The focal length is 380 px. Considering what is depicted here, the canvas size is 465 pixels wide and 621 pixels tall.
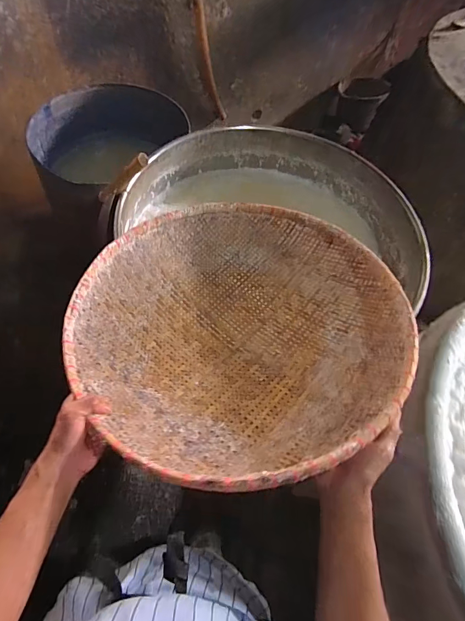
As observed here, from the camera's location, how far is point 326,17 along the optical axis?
1990 millimetres

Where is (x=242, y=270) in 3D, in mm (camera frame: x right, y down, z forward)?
(18, -82, 778)

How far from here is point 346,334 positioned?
65.3 centimetres

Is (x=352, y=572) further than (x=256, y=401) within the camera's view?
No

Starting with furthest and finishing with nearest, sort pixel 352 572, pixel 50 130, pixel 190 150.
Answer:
pixel 50 130, pixel 190 150, pixel 352 572

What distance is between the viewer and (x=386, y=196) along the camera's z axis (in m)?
1.106

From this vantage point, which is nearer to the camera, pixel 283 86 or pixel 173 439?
pixel 173 439

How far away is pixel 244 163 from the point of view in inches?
48.41

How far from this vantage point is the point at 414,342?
0.547m

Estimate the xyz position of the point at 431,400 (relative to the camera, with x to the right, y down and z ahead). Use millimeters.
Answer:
(313, 142, 630)

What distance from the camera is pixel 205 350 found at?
2.158 feet

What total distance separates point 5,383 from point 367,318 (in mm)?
1424

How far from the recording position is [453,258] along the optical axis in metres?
1.432

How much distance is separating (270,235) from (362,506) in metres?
0.529

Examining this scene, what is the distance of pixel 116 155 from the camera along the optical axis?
1.756 meters

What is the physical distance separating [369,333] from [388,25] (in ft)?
7.701

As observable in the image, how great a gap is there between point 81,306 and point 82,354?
9.0cm

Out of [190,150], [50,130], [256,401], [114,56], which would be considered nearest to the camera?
[256,401]

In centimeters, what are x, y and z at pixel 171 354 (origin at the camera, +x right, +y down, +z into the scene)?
(-10.6, 7.5, 63.4)

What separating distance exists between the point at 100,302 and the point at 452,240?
1.286 m

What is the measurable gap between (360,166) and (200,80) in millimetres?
1132

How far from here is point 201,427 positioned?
536 mm

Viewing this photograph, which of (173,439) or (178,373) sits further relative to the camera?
(178,373)
